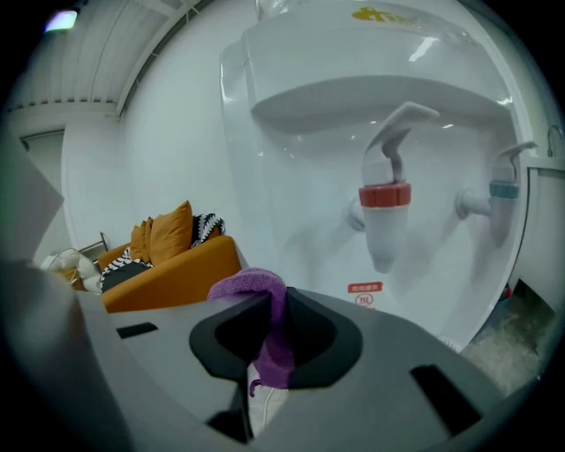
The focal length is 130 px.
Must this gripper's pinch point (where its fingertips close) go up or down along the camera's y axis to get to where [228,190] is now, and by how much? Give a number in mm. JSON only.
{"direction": "up", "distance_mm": 204}

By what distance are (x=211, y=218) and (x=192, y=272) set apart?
27.9 cm

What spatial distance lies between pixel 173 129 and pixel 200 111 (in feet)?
0.987

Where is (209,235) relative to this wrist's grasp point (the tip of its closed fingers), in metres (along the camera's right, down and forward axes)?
(-0.341, 0.001, 0.472)

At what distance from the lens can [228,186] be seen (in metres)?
0.559

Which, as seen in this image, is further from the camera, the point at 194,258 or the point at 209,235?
the point at 209,235

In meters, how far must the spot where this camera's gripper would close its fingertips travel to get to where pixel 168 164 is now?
1.058

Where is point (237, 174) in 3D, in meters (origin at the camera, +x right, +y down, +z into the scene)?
(-0.190, -0.205, 0.518)

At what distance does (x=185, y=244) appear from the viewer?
0.499 m

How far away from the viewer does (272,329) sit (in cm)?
9.7

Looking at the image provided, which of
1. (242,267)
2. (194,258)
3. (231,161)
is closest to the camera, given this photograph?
(194,258)

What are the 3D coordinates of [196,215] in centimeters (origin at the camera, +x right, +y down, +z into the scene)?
(-48.7, -4.4, 66.7)

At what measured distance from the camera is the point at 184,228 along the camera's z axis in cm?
50.2

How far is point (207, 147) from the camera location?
0.547 metres

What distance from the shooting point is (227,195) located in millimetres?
573

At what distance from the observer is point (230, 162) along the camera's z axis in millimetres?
527

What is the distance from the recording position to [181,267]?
38.2 centimetres

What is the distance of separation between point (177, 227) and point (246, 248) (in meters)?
0.325

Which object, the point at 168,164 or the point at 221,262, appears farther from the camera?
the point at 168,164

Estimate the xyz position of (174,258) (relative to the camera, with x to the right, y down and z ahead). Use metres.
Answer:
(-0.393, 0.124, 0.393)

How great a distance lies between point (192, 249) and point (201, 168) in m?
0.406

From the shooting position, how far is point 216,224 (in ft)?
2.027

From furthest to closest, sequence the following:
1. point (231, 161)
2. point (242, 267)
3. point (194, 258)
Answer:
point (242, 267) → point (231, 161) → point (194, 258)

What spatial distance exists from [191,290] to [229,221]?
0.340 m

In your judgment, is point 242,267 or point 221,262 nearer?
point 221,262

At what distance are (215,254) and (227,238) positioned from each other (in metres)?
0.106
